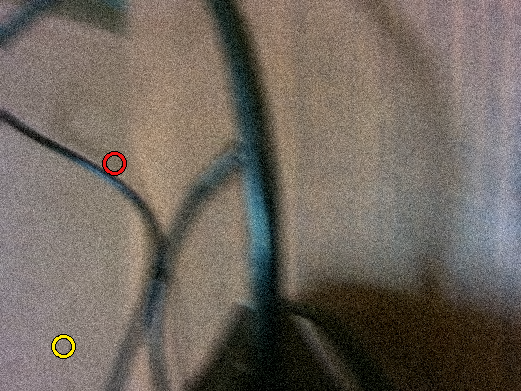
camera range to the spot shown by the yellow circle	231 millimetres
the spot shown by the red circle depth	247 millimetres
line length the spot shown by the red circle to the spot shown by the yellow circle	124 millimetres
